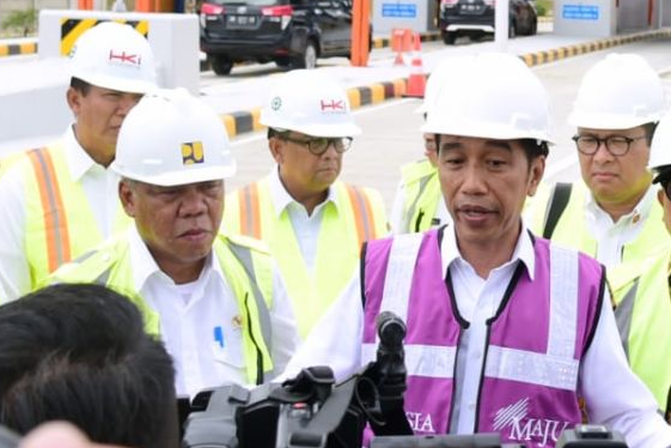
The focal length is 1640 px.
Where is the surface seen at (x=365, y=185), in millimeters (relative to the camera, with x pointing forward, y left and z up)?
(13160, -240, 312)

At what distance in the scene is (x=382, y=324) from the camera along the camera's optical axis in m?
2.49

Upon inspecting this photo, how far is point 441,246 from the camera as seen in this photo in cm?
321

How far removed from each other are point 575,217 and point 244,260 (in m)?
1.18

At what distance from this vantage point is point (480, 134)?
10.8 feet

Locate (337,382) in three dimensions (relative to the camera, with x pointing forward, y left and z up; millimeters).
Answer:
(2653, -4, -255)

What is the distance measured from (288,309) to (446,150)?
2.83ft

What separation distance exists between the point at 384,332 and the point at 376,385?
0.08 m

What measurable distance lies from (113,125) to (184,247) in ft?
4.10

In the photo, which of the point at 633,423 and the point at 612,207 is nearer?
the point at 633,423

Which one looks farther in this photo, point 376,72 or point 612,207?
point 376,72

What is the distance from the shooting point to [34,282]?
15.2 feet

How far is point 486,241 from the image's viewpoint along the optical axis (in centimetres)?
318

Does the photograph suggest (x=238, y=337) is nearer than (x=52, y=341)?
No

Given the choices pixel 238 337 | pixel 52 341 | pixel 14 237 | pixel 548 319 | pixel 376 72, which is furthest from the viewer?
pixel 376 72

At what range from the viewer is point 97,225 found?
485 centimetres

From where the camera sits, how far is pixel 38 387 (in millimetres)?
1897

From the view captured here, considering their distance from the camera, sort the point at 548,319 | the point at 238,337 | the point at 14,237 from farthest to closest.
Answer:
the point at 14,237, the point at 238,337, the point at 548,319

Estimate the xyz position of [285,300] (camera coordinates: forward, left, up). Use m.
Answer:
(4.09, 0.12, -0.19)

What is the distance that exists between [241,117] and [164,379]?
15571mm

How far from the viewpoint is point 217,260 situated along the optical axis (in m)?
4.03

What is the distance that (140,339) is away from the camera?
202 cm

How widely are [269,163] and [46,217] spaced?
9.82m
